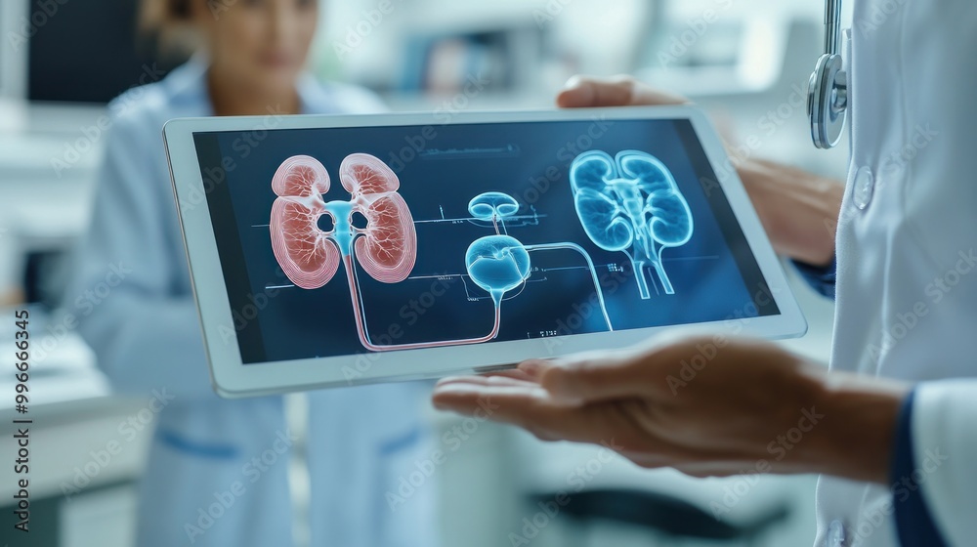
distance from camera to the white tablet frame (cm)? A rough figure will do. Tell me briefly. Answer: Depth: 56 cm.
Give me the longest visible dimension of the tablet at x=461, y=238. In cm, please. A rough figure will do. Tell me briefly. Answer: Around 27 cm long.
Which is the bigger of the two objects in reality, the stethoscope chest piece or the white tablet frame? Tell me briefly. Answer: The bigger one is the white tablet frame.
How far apart are the white tablet frame at x=437, y=356 and the tablet at x=461, y=238 in real space, point to point (cm)? A rough figure will do. Tell me briefly. Answer: Just about 6 cm.
